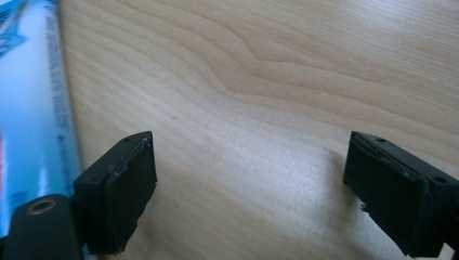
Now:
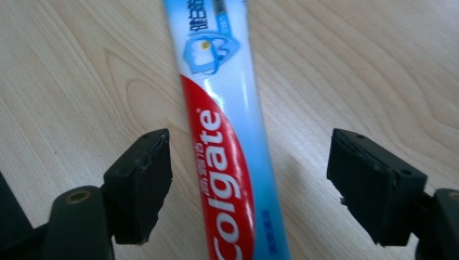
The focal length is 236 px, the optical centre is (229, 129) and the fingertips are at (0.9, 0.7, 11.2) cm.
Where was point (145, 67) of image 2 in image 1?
out of view
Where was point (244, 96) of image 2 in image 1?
[21, 84]
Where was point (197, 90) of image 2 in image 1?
out of view
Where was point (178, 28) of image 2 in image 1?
out of view
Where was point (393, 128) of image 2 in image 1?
[220, 79]
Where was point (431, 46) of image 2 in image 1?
[242, 0]
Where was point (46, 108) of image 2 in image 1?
out of view
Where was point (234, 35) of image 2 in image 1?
[20, 32]
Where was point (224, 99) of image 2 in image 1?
out of view
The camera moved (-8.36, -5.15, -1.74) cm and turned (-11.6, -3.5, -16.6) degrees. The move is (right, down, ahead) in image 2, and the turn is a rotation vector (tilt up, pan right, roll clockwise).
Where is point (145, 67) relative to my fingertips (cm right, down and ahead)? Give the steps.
In image 1: out of view, so can't triangulate
Estimated depth ≈ 15.9 cm
Right of the camera = (x − centre x) × depth ÷ focal length = (145 − 229) × 15.9 ÷ 236 = -5.7 cm
Down from the camera = (y − centre y) × depth ÷ focal length = (67 − 129) × 15.9 ÷ 236 = -4.2 cm
Offset = (right, down, depth) − fingertips = (-5.7, -4.2, 15.9) − (0.9, 0.7, 11.2) = (-6.6, -4.9, 4.7) cm
Would the fingertips close on that exact spot? no
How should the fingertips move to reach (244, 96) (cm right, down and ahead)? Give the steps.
In image 1: (21, 84)
Lens distortion: small
Corrected for the turn = (21, 84) rotated by (11.6, 3.5, 16.6) degrees = (58, -23)
Shift in x = 58 − 244 = -186 px
Pixels from centre = 58 − 229 = -171 px
Depth = (focal length × move right − pixels from centre × move ahead) ÷ shift = (236 × (-8.36) − (-171) × (-1.74)) ÷ (-186) = (-1972.96 − 297.54) ÷ (-186) = -2270.5 ÷ (-186) = 12.2 cm
Right of the camera = (x − centre x) × depth ÷ focal length = (244 − 229) × 12.2 ÷ 236 = 0.8 cm
Down from the camera = (y − centre y) × depth ÷ focal length = (96 − 129) × 12.2 ÷ 236 = -1.7 cm
Offset = (right, down, depth) − fingertips = (0.8, -1.7, 12.2) − (0.9, 0.7, 11.2) = (-0.1, -2.4, 1.0) cm
Would the fingertips close on that exact spot? no
